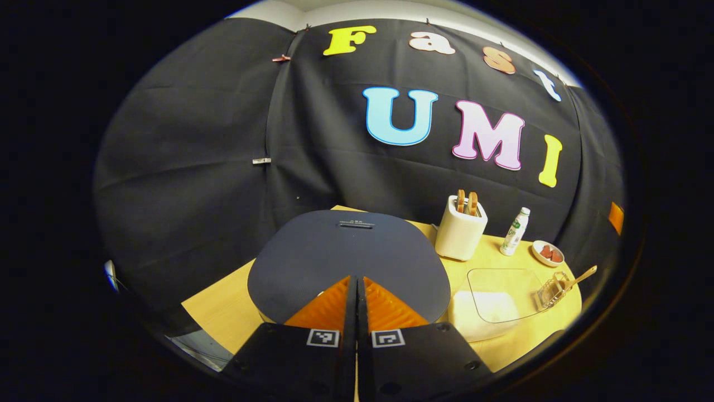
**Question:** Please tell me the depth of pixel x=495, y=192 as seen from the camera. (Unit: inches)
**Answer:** 23.9 in

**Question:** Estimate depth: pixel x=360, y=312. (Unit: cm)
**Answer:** 8.7 cm

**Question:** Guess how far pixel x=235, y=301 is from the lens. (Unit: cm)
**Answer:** 27.5 cm

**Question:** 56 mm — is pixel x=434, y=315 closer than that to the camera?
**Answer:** no

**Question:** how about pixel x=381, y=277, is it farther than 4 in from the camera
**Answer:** yes

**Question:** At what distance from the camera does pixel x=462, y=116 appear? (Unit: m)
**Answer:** 0.568 m

